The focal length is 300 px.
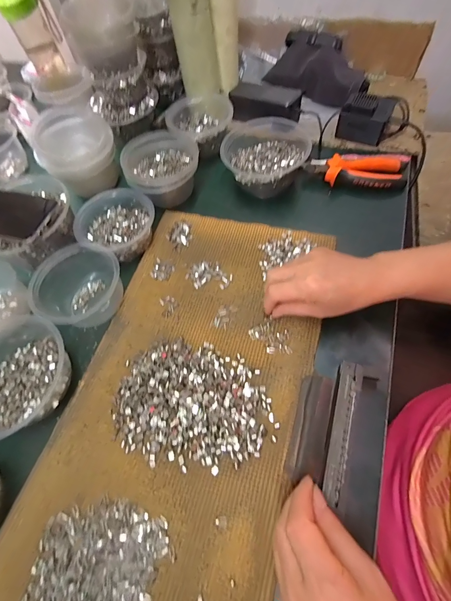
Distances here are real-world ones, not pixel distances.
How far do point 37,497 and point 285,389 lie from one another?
0.934 feet

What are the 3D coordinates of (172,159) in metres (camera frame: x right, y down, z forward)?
(-0.086, -0.227, 0.479)

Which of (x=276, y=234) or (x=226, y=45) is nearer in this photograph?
(x=276, y=234)

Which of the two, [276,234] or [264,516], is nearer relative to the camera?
[264,516]

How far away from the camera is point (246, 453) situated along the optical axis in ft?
0.988

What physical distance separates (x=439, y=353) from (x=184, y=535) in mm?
1122

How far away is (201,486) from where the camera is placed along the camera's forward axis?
29.5cm

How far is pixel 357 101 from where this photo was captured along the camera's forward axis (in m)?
0.498

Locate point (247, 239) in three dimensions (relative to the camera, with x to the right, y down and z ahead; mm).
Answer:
(32, -89, 437)

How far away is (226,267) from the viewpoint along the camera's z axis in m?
0.420

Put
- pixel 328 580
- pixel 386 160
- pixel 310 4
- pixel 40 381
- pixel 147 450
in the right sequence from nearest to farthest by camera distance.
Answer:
pixel 328 580, pixel 147 450, pixel 40 381, pixel 386 160, pixel 310 4

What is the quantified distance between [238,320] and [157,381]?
122 millimetres

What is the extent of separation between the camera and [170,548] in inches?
10.76

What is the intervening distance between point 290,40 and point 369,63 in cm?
17.3

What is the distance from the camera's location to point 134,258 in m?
0.453

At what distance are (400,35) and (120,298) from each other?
26.91 inches

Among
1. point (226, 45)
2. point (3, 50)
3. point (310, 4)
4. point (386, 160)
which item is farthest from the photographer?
point (3, 50)

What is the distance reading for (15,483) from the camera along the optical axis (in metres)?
0.331

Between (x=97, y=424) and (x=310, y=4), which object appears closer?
(x=97, y=424)

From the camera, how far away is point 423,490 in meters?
0.300

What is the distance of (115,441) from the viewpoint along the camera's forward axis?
1.062 feet

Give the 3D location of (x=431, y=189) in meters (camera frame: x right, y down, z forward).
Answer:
(0.331, -0.179, 0.478)

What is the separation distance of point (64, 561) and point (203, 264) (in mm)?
346
